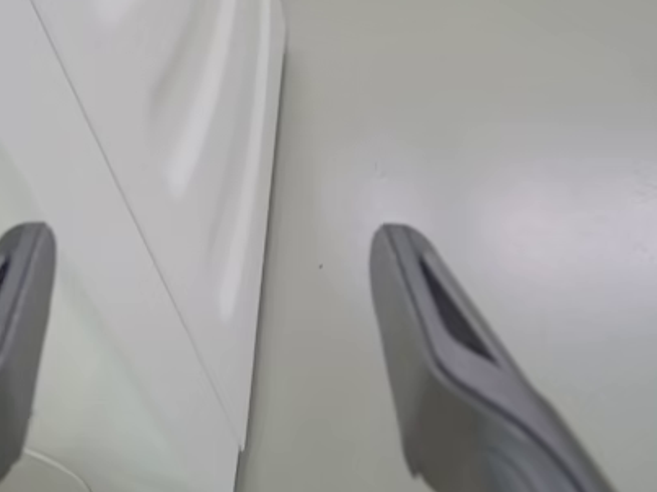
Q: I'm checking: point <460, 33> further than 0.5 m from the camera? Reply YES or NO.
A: YES.
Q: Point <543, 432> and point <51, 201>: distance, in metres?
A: roughly 0.186 m
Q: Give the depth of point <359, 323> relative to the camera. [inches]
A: Roughly 20.7 in from the viewpoint.
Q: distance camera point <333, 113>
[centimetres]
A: 66.1 cm, roughly.
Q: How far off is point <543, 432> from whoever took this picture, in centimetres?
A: Estimated at 8.1 cm.
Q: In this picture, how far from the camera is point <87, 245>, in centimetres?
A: Estimated at 25.9 cm.
